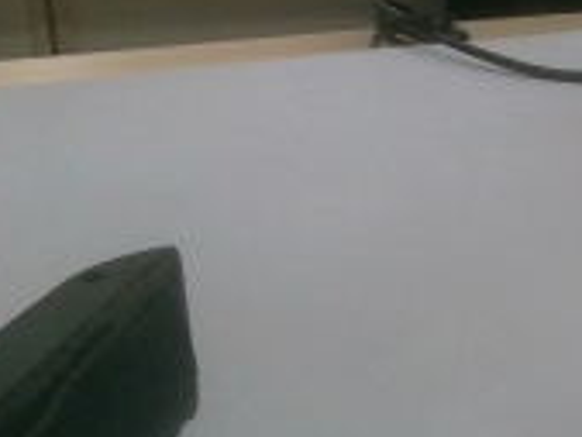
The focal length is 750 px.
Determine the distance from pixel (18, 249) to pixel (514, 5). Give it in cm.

118.9 centimeters

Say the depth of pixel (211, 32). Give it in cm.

165.0 centimeters

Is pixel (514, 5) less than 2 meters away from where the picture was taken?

Yes

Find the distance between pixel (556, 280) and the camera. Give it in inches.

10.6 inches

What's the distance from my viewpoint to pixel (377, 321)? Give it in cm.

24.8 centimeters

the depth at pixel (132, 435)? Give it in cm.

7.8 centimeters

